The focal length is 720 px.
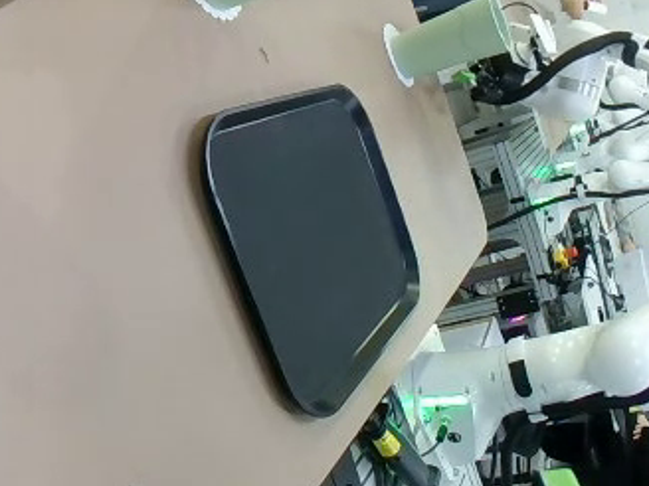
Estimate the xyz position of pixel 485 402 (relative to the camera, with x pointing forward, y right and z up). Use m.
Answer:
(1.067, 0.247, -0.245)

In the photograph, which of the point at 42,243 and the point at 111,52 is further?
the point at 111,52

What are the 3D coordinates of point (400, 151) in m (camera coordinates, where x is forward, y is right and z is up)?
(0.911, 0.097, 0.118)

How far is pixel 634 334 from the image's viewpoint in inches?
37.00

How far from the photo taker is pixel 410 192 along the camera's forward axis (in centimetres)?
91.2

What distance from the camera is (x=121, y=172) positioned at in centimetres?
45.4

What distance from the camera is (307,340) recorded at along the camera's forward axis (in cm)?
60.1

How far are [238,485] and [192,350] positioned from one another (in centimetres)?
9.9

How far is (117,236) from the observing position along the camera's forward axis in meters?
0.438

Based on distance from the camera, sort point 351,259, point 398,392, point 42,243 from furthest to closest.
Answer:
point 398,392
point 351,259
point 42,243

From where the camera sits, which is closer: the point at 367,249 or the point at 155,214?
the point at 155,214

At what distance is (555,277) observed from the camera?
2.425m

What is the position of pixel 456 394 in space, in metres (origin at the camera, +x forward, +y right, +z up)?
(1.068, 0.200, -0.231)

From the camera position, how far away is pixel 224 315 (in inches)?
20.19

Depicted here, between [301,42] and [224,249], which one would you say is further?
[301,42]

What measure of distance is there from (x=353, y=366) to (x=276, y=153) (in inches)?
8.12

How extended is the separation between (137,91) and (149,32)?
0.058m

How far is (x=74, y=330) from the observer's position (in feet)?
1.270

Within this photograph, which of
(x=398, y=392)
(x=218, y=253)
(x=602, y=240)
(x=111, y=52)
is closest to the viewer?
(x=111, y=52)

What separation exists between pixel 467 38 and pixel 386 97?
146 mm

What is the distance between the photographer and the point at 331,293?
66.0cm

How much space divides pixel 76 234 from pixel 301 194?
0.281 metres

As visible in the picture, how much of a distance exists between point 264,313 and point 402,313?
0.880 feet
